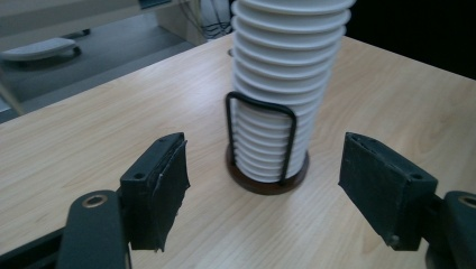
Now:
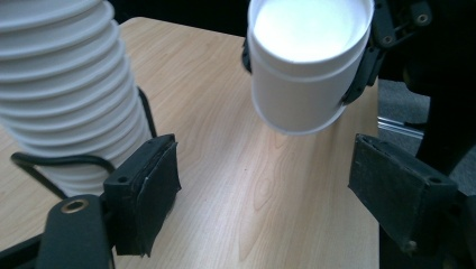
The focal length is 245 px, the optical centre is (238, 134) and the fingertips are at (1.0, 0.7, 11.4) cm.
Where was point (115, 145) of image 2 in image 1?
[304, 105]
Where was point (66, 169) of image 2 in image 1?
[258, 113]
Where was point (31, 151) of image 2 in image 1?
[239, 87]
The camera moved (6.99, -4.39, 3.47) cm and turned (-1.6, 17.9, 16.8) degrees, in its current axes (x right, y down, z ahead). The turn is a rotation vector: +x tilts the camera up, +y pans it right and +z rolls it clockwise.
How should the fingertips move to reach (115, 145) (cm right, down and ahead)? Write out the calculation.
Match in image 1: (304, 105)
Lens distortion: small
Corrected for the turn = (304, 105) rotated by (1.6, -17.9, -16.8) degrees = (215, 93)
Disparity in x = 215 - 115 = 100 px
Pixels from centre = 215 - 238 = -23 px
Depth = (focal length × move right - pixels from centre × move ahead) / disparity = (245 × 6.99 - (-23) × 3.47) / 100 = (1712.55 - (-79.81)) / 100 = 1792.36 / 100 = 17.9 cm
Right of the camera = (x - centre x) × depth / focal length = (115 - 238) × 17.9 / 245 = -9.0 cm
Down from the camera = (y - centre y) × depth / focal length = (145 - 134) × 17.9 / 245 = 0.8 cm
From the fingertips = (right, down, depth) - fingertips = (-9.0, 0.8, 17.9) - (1.0, 0.7, 11.4) = (-10.0, 0.1, 6.5) cm
Between the fingers? no
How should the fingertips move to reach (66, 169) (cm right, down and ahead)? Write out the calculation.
Match in image 1: (258, 113)
Lens distortion: small
Corrected for the turn = (258, 113) rotated by (1.6, -17.9, -16.8) degrees = (173, 112)
Disparity in x = 173 - 66 = 107 px
Pixels from centre = 173 - 238 = -65 px
Depth = (focal length × move right - pixels from centre × move ahead) / disparity = (245 × 6.99 - (-65) × 3.47) / 107 = (1712.55 - (-225.55)) / 107 = 1938.1 / 107 = 18.1 cm
Right of the camera = (x - centre x) × depth / focal length = (66 - 238) × 18.1 / 245 = -12.7 cm
Down from the camera = (y - centre y) × depth / focal length = (169 - 134) × 18.1 / 245 = 2.6 cm
From the fingertips = (right, down, depth) - fingertips = (-12.7, 2.6, 18.1) - (1.0, 0.7, 11.4) = (-13.7, 1.9, 6.7) cm
Between the fingers? no
